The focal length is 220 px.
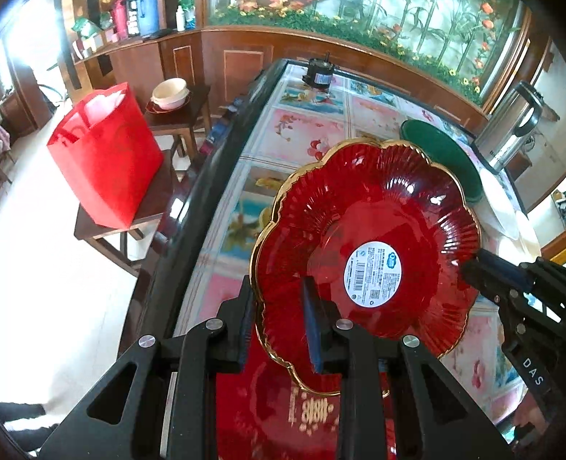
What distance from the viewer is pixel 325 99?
15.40 inches

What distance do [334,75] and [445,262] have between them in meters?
0.536

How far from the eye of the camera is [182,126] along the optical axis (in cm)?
69.9

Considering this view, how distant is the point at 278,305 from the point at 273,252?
0.029m

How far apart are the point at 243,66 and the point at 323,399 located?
1.392m

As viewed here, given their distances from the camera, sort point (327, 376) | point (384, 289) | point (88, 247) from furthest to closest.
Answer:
point (88, 247), point (384, 289), point (327, 376)

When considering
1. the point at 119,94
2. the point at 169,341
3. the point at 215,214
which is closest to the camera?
the point at 169,341

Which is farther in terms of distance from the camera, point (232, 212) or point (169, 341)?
point (232, 212)

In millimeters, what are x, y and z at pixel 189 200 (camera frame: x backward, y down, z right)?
(-237, -34, -106)

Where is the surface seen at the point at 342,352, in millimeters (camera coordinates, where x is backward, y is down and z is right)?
(-68, 42, 21)

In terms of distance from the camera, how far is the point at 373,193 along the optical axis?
5.46 inches

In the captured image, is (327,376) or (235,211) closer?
(327,376)

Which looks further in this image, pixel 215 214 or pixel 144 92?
pixel 144 92

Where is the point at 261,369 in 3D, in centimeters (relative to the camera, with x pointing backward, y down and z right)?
(-16.7, 12.2, -1.8)

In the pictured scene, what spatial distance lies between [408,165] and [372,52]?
1.174 m

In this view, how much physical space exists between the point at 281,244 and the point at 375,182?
0.075 metres

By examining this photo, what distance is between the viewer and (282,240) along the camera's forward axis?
11.6 centimetres

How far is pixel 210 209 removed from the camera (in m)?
0.237

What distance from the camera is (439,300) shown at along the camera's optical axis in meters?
0.127

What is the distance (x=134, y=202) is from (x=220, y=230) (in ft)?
1.305

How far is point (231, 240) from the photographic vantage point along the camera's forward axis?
22.6 cm

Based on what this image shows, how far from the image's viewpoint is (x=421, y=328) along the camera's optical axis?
0.401 ft

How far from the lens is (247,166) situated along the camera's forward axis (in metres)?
0.276
